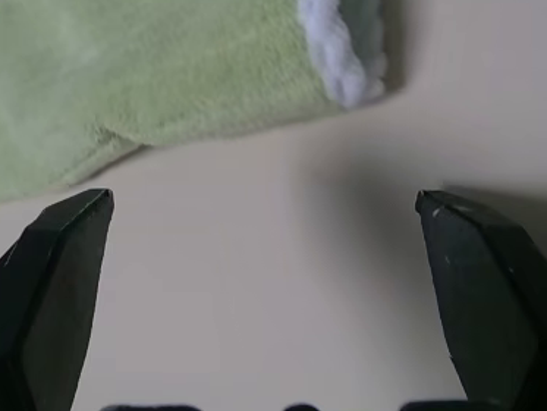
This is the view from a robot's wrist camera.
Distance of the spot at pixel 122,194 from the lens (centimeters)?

23.4 cm

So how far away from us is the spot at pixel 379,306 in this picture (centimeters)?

15.7 cm

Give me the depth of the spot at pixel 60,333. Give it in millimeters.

93 mm

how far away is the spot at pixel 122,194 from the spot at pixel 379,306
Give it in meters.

0.122 m

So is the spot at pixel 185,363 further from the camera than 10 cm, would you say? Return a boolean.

true

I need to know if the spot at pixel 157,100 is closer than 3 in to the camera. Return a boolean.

false

